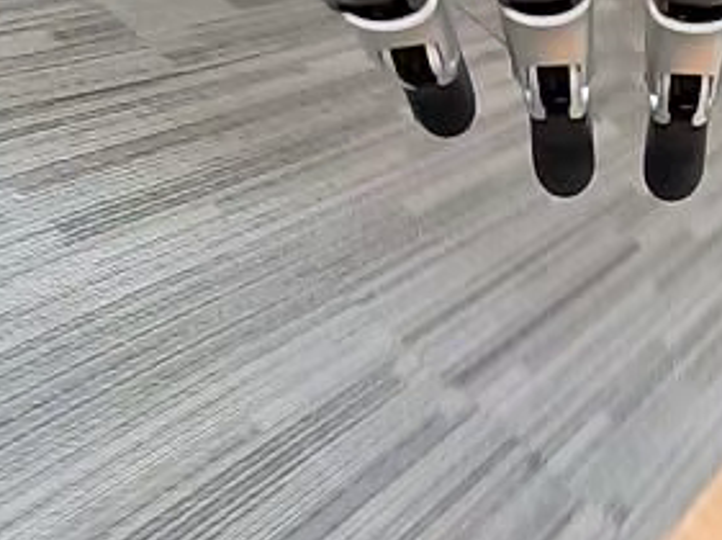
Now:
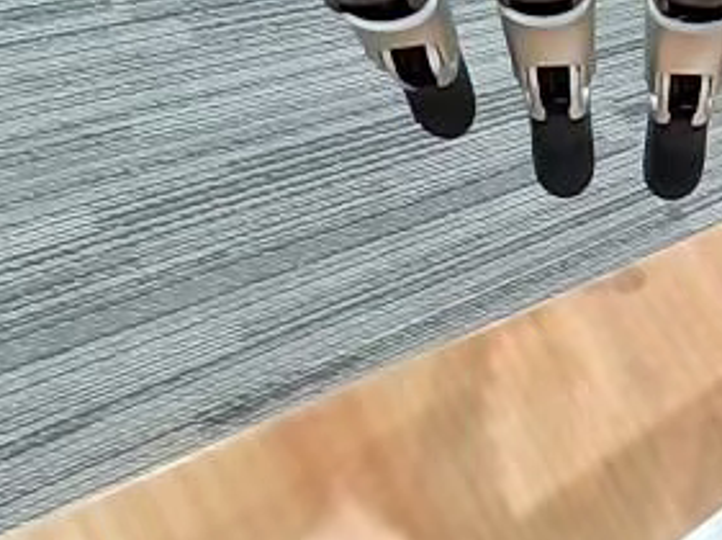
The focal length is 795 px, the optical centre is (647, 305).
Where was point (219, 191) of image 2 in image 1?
out of view
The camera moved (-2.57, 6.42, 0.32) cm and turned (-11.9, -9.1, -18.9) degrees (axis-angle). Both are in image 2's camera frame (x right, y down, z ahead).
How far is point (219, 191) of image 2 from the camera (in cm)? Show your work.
Same point in image 1: out of view, so can't triangulate
Depth: about 57.0 cm
